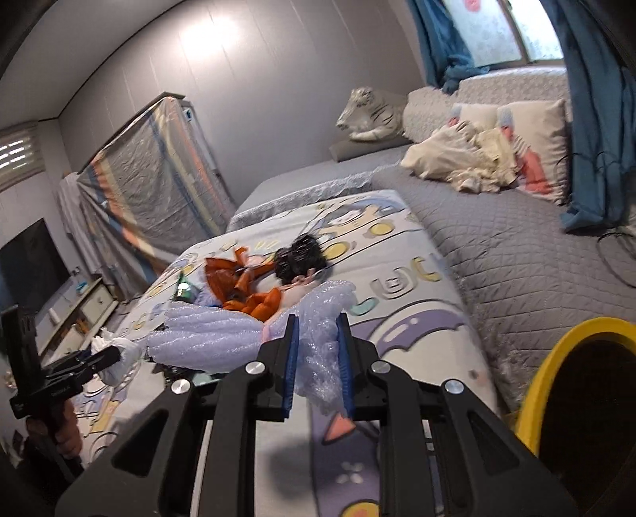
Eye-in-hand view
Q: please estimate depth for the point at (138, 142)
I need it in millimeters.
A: 1529 mm
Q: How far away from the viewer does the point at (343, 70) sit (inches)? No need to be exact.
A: 71 in
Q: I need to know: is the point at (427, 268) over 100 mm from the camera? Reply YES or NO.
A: YES
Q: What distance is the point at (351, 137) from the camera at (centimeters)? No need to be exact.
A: 193 cm
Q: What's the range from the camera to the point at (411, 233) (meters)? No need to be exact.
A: 0.39 m
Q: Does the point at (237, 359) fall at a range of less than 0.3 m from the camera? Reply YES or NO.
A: YES
